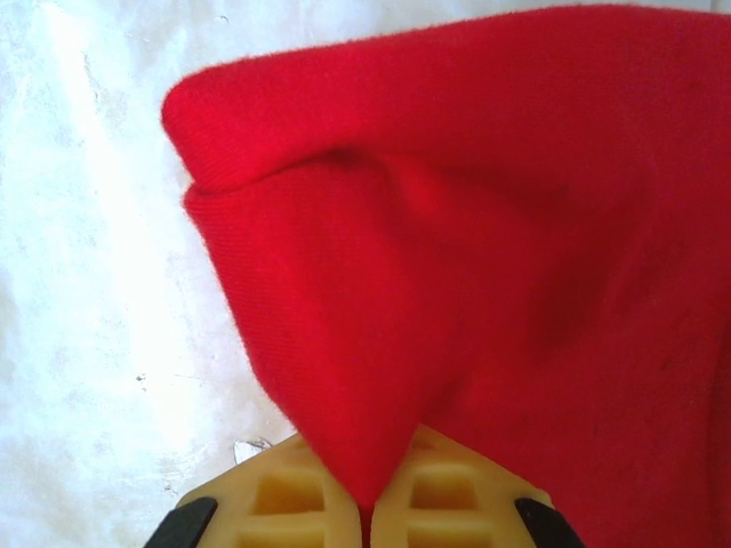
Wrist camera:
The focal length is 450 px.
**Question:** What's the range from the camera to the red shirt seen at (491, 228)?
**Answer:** About 118mm.

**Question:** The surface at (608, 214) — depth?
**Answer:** About 131mm from the camera.

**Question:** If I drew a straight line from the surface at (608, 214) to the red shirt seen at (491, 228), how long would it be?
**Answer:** Close to 41mm.

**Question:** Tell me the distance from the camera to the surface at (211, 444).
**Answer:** About 136mm from the camera.

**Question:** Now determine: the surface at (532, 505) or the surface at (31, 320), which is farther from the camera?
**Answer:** That's the surface at (31, 320).

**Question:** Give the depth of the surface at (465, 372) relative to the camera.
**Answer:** 131mm or so.

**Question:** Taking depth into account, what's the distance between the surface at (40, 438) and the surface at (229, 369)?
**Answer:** Just about 59mm.

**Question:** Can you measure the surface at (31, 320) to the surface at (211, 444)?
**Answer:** That's roughly 63mm.

